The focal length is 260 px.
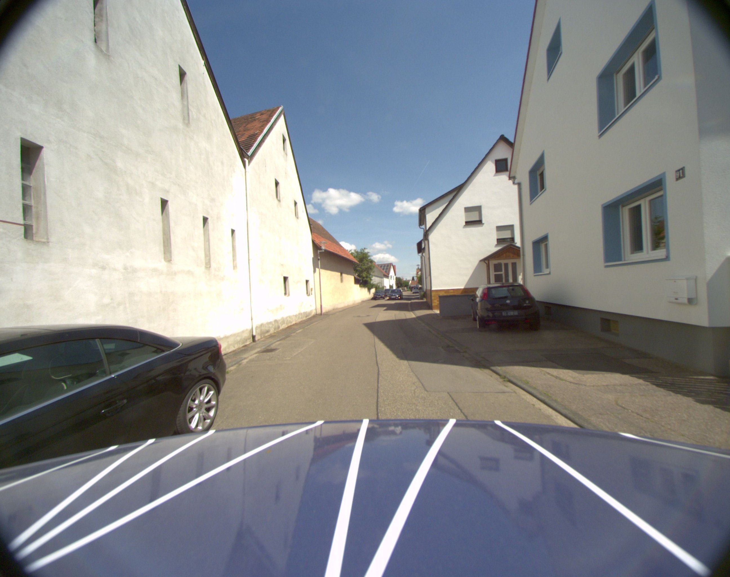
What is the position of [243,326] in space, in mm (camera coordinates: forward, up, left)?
(7931, -1096, 3812)

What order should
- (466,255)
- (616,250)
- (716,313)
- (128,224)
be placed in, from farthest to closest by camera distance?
1. (466,255)
2. (616,250)
3. (128,224)
4. (716,313)

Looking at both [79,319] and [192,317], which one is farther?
[192,317]

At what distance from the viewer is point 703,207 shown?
3.48 metres

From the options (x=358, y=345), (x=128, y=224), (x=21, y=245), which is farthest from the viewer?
(x=358, y=345)

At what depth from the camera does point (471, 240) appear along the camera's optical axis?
52.0 ft

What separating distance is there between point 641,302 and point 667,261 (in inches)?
38.1

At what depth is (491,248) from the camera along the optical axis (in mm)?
15625

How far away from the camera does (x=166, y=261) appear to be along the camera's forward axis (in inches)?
204

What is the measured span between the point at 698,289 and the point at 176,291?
881 centimetres

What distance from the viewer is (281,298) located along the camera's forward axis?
11.2 m

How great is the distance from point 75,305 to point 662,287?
29.2 ft

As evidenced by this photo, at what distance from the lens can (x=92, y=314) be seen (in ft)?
12.3

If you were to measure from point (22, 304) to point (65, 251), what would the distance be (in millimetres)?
826

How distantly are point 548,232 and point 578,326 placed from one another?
3.23m

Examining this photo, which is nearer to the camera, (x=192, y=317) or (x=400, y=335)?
(x=192, y=317)

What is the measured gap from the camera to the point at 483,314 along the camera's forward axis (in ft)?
25.0

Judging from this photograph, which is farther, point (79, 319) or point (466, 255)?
point (466, 255)

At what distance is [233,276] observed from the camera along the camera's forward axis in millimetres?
7512

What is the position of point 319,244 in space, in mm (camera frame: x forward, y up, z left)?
(17158, 3146, 3125)

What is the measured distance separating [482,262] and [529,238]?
5.31 meters

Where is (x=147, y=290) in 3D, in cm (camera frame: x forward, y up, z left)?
(469, 1, 400)

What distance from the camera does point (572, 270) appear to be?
23.3ft
